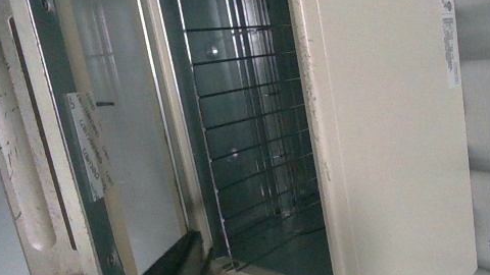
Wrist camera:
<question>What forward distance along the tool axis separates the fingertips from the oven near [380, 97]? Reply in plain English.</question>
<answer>That'd be 16.2 cm.</answer>
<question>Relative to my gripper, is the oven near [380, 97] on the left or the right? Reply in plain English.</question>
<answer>It's right for the oven near [380, 97].</answer>
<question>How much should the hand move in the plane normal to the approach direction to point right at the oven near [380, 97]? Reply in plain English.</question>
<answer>Move 4.3 cm right and 3.5 cm down.</answer>
